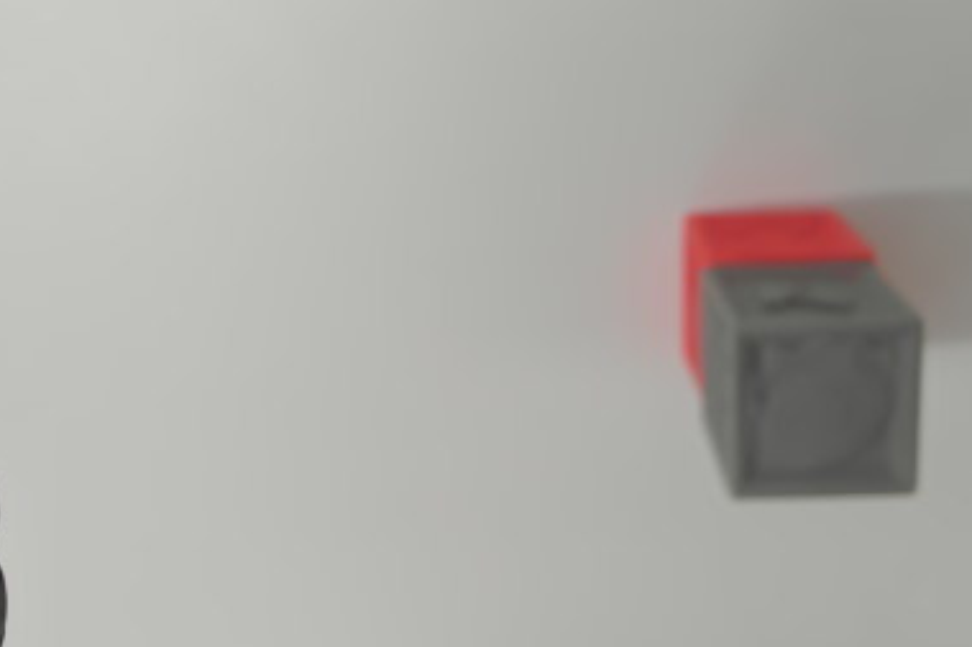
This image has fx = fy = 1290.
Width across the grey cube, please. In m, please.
0.064 m
